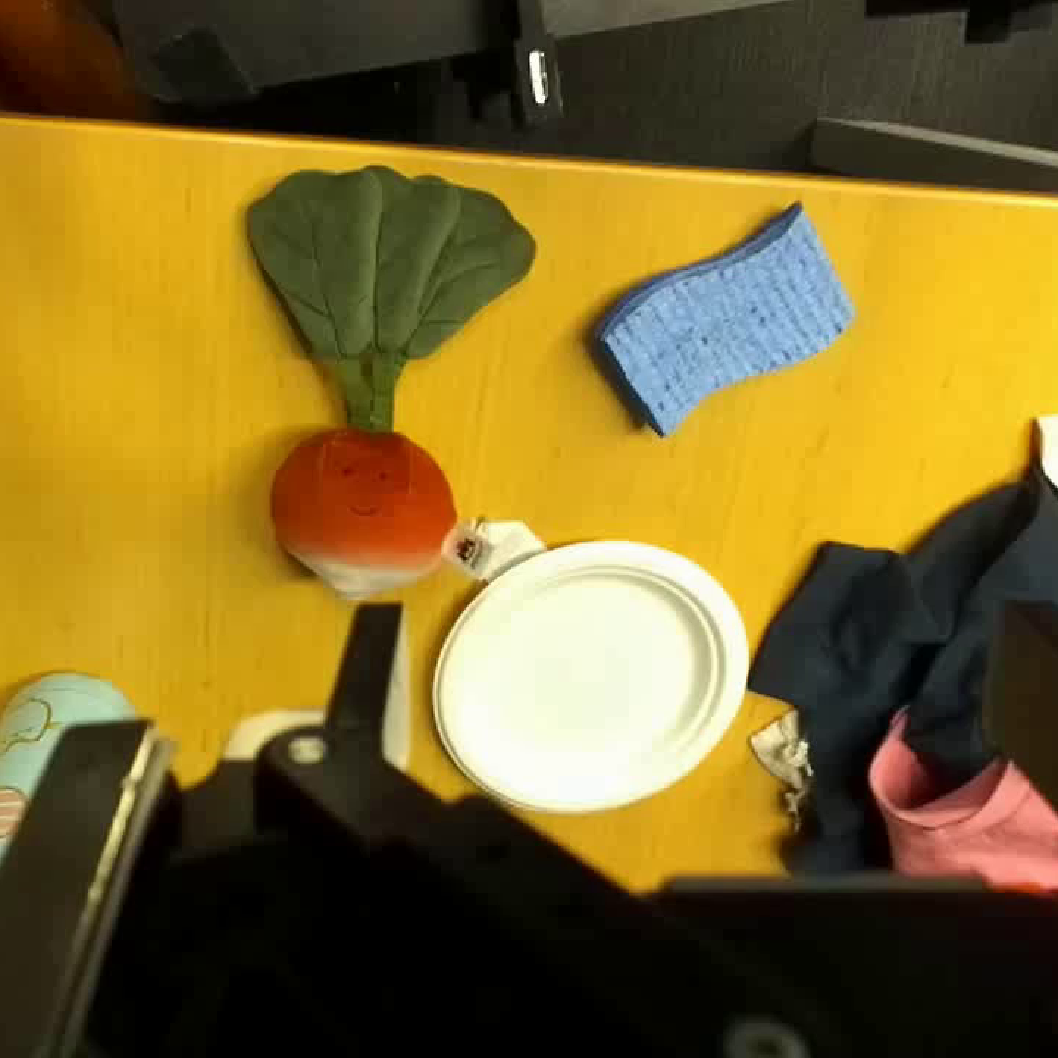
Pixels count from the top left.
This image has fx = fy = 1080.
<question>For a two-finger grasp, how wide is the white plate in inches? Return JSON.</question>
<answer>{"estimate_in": 7.0}</answer>
